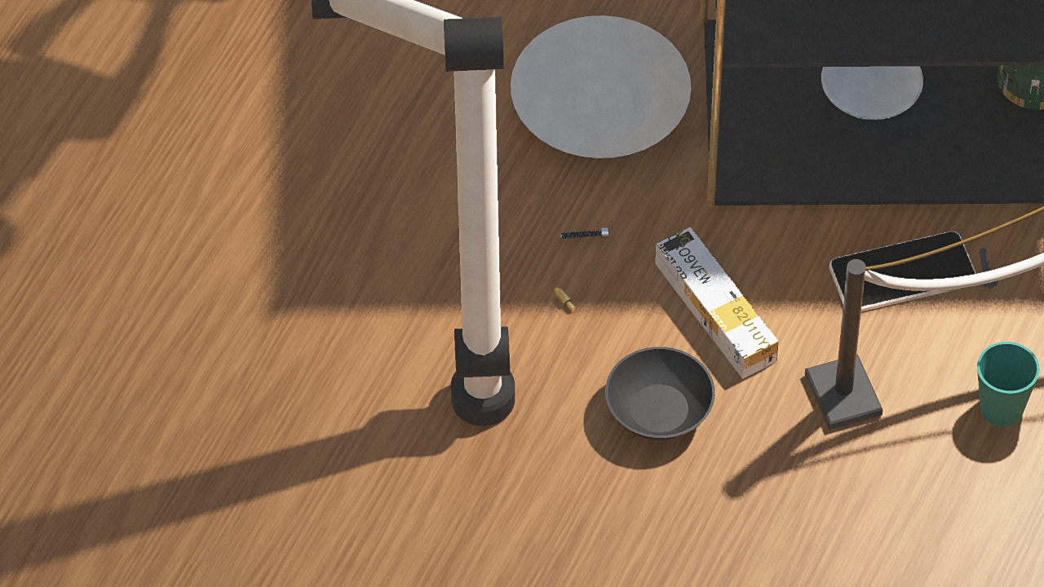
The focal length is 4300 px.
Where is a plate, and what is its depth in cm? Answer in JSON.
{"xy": [600, 86], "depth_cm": 488.3}
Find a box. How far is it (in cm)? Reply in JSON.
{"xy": [716, 302], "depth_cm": 466.6}
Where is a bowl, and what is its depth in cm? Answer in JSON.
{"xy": [873, 90], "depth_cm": 487.0}
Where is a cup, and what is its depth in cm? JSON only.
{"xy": [1006, 381], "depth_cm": 463.0}
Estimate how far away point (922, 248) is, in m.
4.75
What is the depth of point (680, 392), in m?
4.64
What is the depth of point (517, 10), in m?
4.95
